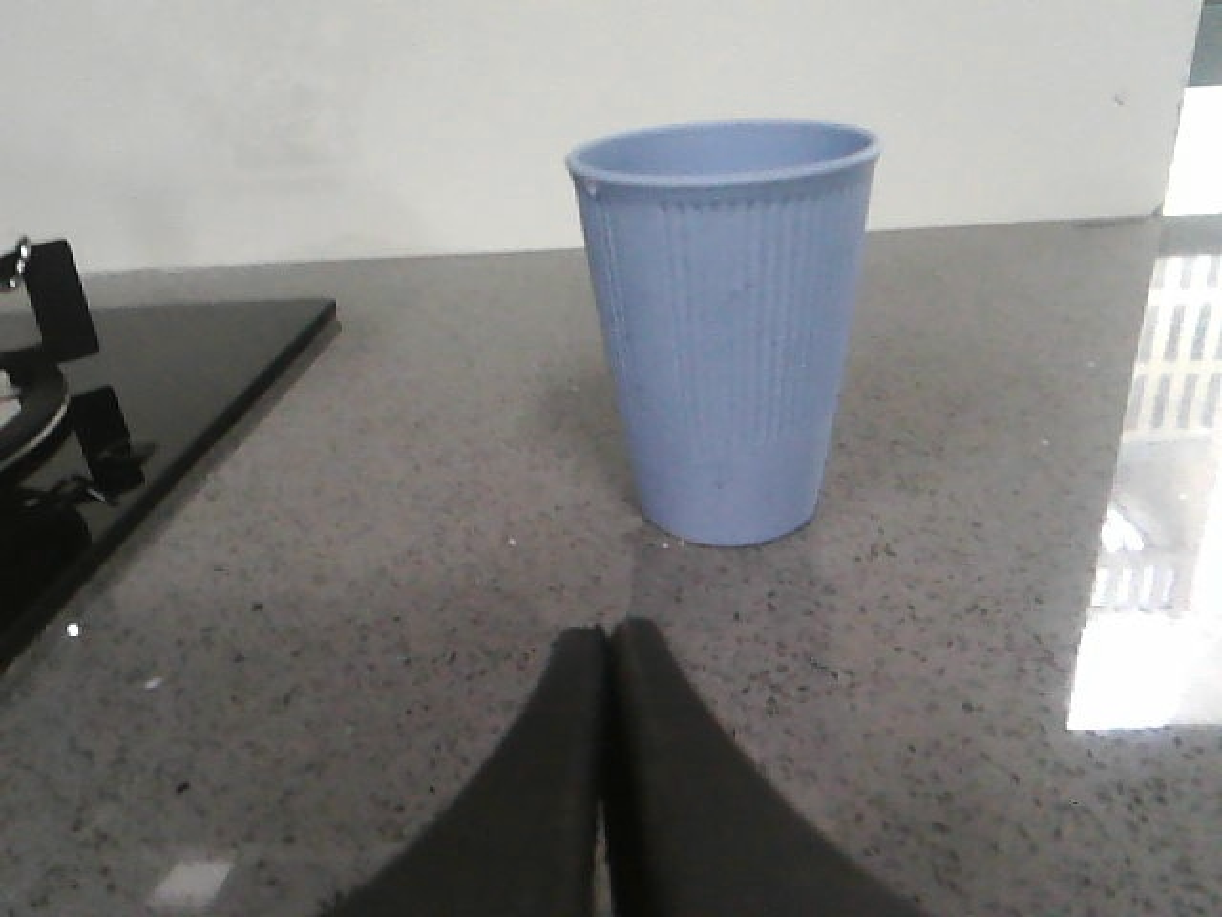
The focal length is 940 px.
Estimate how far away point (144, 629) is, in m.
0.256
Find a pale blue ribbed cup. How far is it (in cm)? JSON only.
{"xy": [726, 337], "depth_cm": 23.5}
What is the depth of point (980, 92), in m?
0.519
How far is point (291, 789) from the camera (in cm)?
20.3
